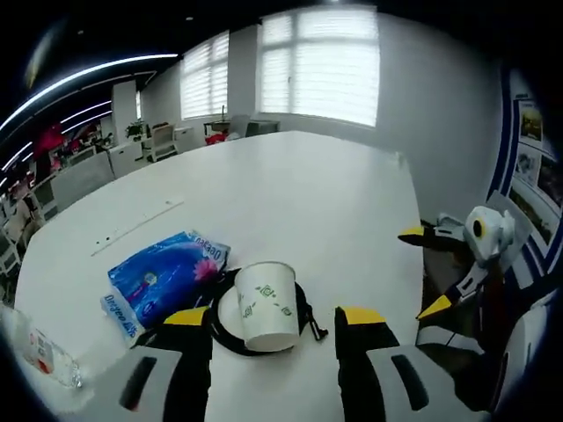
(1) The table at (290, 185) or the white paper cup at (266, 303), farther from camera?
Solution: the table
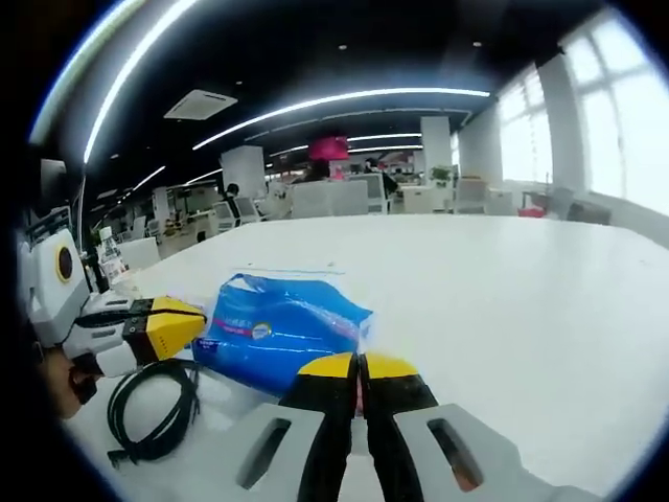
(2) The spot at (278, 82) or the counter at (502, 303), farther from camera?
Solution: the spot at (278, 82)
